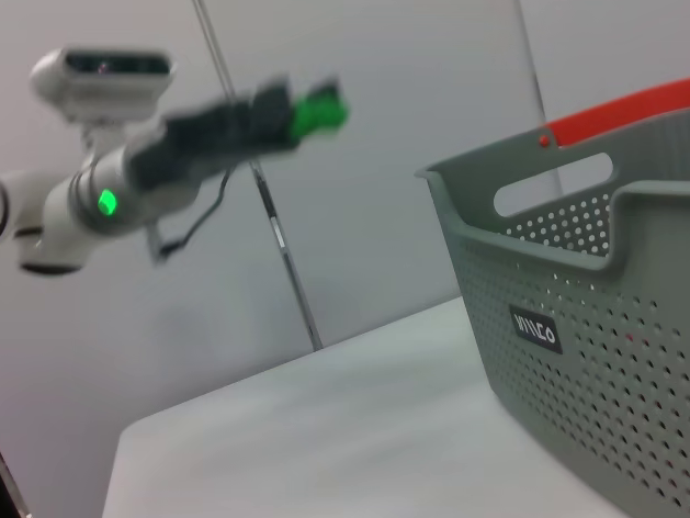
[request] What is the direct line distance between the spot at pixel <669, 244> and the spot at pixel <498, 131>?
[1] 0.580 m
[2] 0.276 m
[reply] [1]
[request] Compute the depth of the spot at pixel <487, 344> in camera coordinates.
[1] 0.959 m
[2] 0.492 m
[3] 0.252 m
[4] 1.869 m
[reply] [2]
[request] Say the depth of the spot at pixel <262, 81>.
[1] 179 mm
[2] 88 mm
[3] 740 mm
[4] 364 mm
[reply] [3]
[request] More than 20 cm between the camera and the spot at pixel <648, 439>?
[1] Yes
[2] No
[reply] [1]
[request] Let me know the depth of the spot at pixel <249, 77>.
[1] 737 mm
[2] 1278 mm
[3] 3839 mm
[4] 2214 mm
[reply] [1]
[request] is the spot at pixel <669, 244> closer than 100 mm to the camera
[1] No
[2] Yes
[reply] [1]
